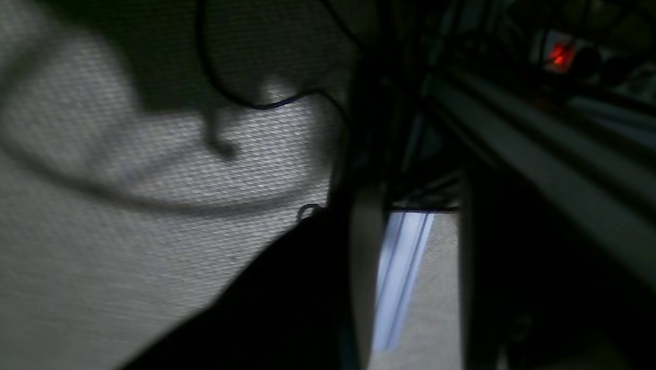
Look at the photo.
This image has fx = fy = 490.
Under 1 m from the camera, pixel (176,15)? yes
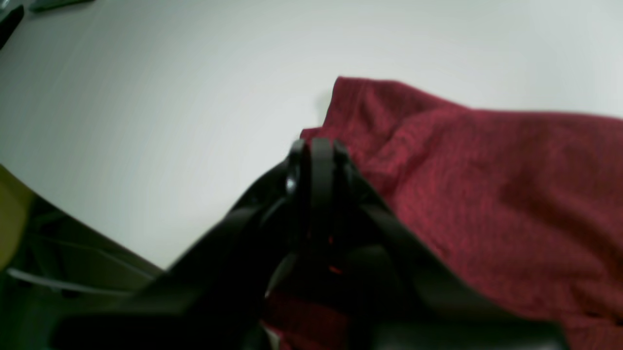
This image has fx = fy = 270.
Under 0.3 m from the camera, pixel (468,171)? yes
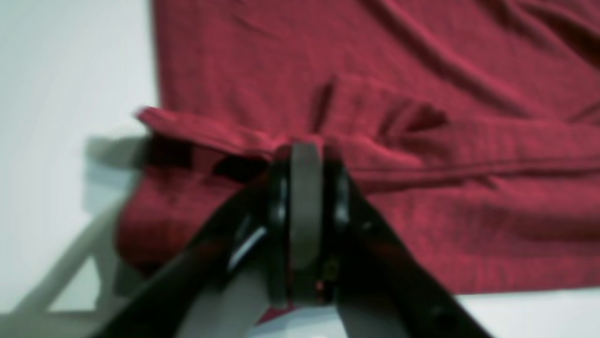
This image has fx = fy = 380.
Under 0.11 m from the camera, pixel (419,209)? no
